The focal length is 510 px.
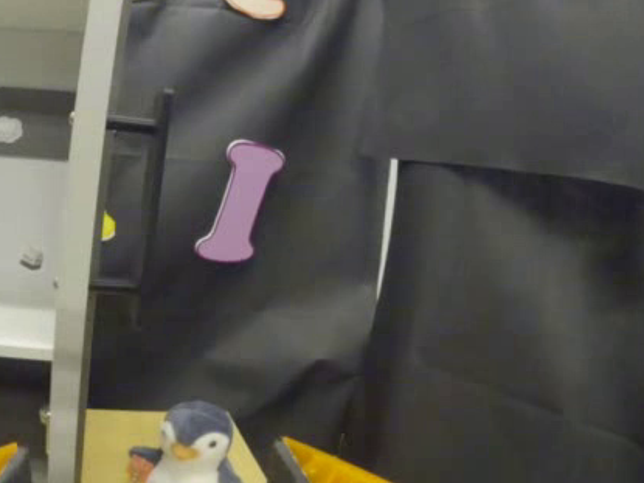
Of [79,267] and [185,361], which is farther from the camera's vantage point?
[185,361]

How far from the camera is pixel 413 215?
1.12 meters

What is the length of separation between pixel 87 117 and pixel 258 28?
0.96m

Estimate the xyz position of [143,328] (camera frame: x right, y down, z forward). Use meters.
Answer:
(-0.393, 0.224, 1.044)

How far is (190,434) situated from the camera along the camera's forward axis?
0.60 m

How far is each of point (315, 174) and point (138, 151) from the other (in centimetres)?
41.7

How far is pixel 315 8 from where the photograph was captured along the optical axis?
1103 mm

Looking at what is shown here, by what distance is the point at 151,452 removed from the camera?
2.162ft

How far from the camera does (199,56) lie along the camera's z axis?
3.229ft

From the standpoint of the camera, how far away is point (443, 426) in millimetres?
966

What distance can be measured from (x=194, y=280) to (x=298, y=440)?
2.049ft

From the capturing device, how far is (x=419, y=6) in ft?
3.46

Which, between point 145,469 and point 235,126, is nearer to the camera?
point 145,469

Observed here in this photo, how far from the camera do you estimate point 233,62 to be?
1.03 meters

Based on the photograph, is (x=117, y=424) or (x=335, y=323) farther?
(x=335, y=323)

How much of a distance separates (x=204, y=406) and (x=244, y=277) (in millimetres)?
522

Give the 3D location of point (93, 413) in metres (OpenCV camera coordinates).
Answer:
(-0.455, 0.417, 0.902)

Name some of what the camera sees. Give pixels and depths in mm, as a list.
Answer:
- toy penguin (190, 468): 619 mm
